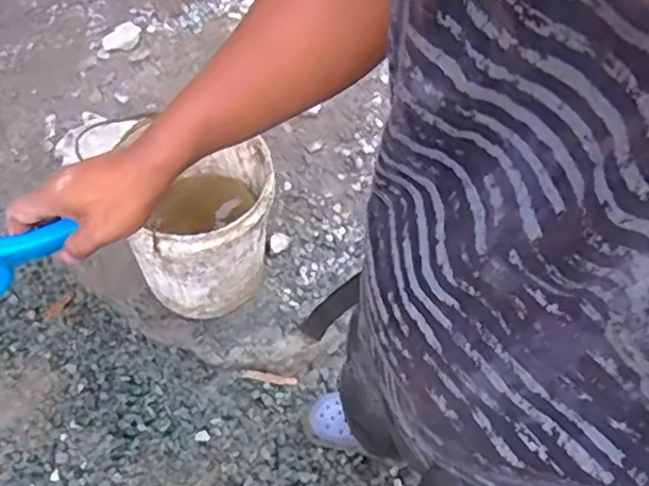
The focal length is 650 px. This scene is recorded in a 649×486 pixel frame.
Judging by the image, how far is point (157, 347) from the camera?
139.2 centimetres

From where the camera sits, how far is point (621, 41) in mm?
203

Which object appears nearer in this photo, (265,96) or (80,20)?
(265,96)

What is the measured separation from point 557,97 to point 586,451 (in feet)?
0.554

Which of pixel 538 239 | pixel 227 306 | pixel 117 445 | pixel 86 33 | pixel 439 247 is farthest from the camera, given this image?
pixel 86 33

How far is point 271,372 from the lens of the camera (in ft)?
4.586

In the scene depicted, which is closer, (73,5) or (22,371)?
(22,371)

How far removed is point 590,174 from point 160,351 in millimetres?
1264

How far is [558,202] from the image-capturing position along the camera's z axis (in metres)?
0.255

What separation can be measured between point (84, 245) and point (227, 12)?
1.401 meters

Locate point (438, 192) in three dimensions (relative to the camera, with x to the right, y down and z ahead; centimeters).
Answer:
(5.9, -2.6, 33.9)

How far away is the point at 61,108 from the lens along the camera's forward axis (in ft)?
5.523

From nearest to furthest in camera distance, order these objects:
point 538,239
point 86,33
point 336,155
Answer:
point 538,239 < point 336,155 < point 86,33

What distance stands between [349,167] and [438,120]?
4.456ft

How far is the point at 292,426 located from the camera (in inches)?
53.33

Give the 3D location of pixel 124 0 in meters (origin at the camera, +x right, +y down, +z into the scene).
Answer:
(-0.587, -0.713, 1.888)

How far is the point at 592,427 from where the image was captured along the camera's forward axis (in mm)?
302

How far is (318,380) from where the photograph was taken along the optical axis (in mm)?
1419

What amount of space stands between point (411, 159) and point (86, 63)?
1587mm

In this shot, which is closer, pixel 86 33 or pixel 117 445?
pixel 117 445

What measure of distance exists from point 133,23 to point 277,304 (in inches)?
35.92

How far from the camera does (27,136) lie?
1.700 metres

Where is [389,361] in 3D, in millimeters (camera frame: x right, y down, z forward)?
(38, 70, 386)
